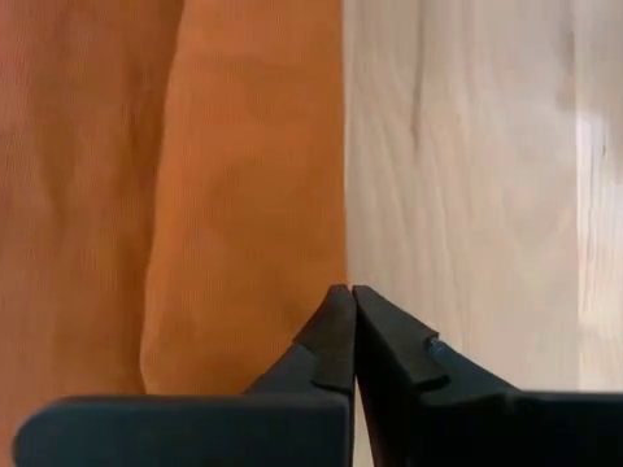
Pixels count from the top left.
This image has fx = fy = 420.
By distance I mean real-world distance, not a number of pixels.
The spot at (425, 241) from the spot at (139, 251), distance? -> It comes to 0.095 m.
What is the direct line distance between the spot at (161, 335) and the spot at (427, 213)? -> Estimated: 0.097 m.
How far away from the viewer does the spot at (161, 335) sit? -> It's 0.119 m away.
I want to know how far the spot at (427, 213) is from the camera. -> Maybe 0.151 m.
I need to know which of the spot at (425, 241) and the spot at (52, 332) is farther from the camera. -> The farther one is the spot at (425, 241).
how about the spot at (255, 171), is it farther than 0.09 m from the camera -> Yes.
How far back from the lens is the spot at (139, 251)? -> Close to 0.126 m.
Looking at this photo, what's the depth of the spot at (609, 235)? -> That's 0.169 m.
